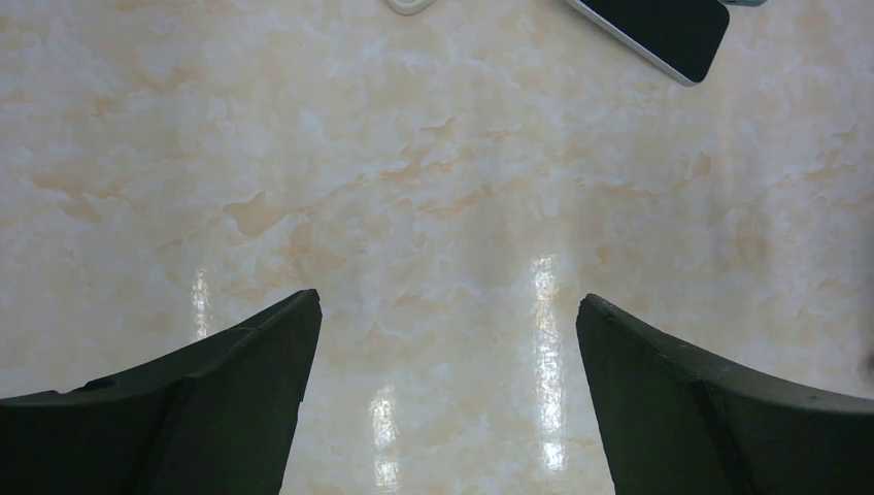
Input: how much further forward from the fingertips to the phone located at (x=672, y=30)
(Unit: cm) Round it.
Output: 27
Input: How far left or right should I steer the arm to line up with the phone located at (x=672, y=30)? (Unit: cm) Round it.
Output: 18 to the right
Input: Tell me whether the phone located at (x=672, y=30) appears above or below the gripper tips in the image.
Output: above
